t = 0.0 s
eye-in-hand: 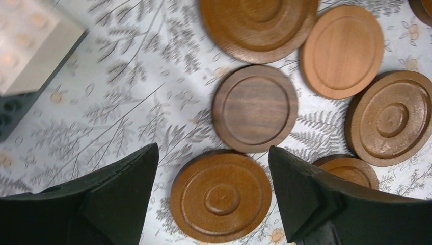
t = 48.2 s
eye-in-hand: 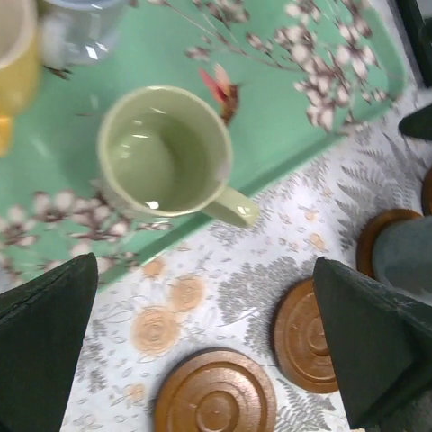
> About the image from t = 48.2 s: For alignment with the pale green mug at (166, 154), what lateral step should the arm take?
3.8 cm to the left
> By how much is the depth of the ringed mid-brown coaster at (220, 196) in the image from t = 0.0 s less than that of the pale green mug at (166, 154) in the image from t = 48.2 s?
10.3 cm
